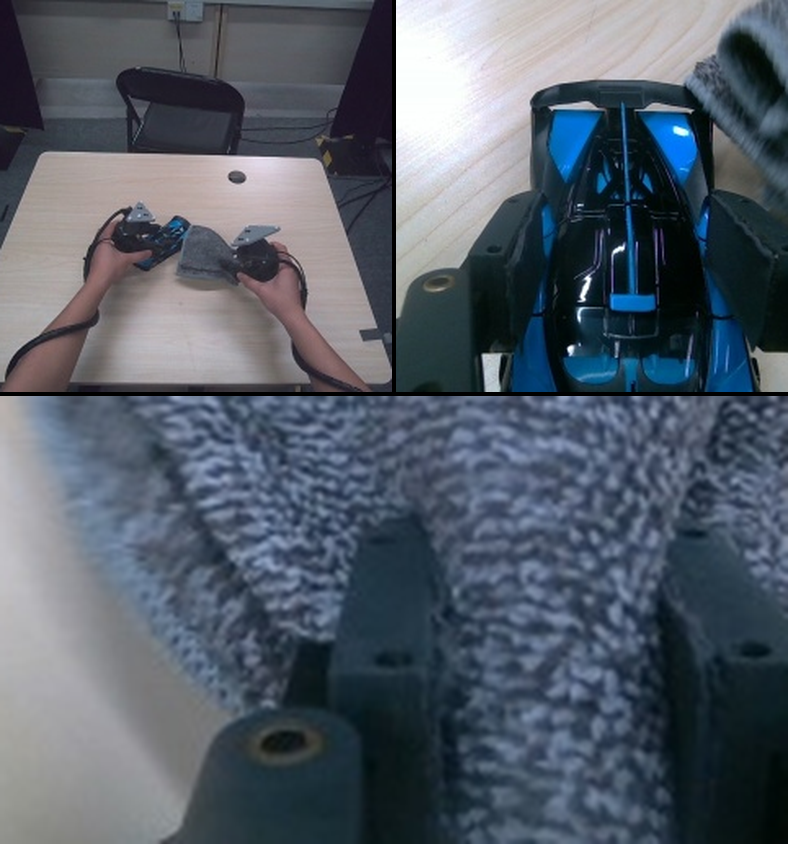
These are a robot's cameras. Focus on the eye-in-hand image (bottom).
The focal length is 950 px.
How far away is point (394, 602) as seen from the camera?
7.9cm

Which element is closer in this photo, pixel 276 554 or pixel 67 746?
pixel 276 554

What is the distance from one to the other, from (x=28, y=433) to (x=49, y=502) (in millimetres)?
16

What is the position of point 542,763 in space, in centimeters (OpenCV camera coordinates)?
(1.2, 1.2, 7.8)

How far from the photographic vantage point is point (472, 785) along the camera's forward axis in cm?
7.9

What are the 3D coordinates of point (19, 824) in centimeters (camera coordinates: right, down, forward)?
(-5.7, 3.1, 15.0)

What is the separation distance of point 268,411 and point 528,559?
0.034 meters

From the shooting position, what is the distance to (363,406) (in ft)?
0.322

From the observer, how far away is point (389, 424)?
0.096 m

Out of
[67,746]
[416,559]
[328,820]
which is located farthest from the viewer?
[67,746]

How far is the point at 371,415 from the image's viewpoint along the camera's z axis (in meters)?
0.097

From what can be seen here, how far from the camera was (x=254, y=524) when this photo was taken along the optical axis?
0.094 m

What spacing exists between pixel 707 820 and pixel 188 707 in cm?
10.1

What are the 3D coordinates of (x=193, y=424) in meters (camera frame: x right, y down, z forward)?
(-0.021, -0.021, 0.100)

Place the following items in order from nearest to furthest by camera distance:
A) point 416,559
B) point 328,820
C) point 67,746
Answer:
point 328,820
point 416,559
point 67,746

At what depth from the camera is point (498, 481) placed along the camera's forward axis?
8.8cm

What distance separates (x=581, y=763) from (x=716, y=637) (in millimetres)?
15

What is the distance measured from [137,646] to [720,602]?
0.355ft

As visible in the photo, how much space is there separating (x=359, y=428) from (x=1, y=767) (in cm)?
9.1

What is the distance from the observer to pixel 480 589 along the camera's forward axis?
0.085 m

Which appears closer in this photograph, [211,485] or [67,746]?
[211,485]

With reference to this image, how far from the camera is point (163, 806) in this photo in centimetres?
15.1

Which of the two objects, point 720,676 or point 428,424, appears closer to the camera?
point 720,676
